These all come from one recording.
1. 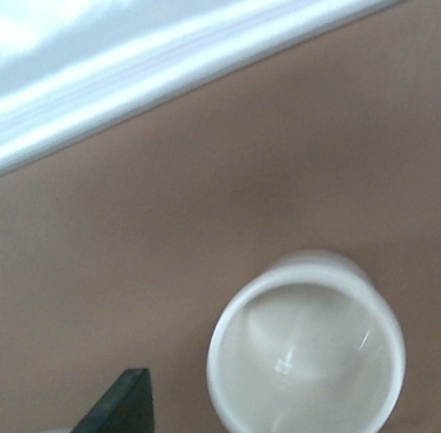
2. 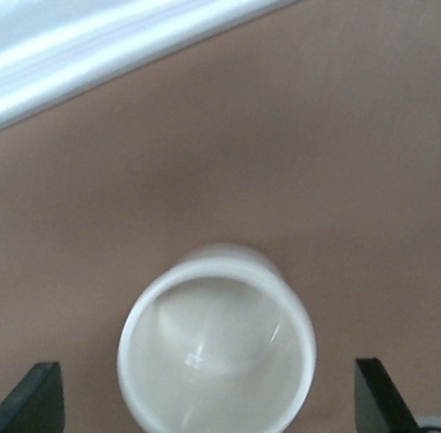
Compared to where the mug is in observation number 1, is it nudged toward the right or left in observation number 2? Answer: Left.
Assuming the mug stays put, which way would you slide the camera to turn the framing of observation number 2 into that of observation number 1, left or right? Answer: Left.
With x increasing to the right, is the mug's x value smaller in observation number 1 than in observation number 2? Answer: No.
